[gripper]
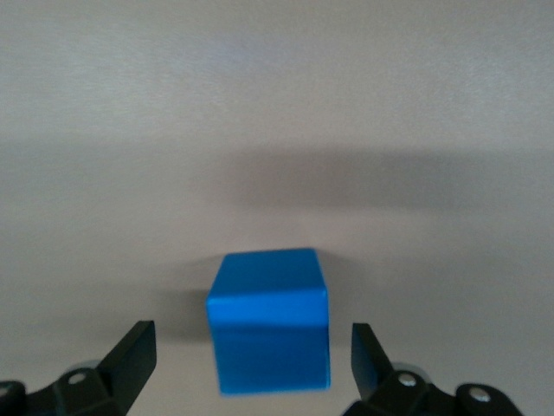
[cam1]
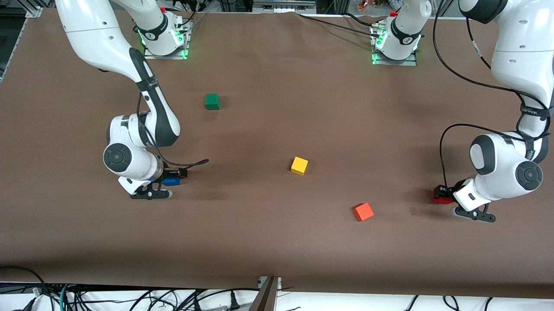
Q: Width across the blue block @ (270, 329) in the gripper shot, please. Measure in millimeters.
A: 49 mm.
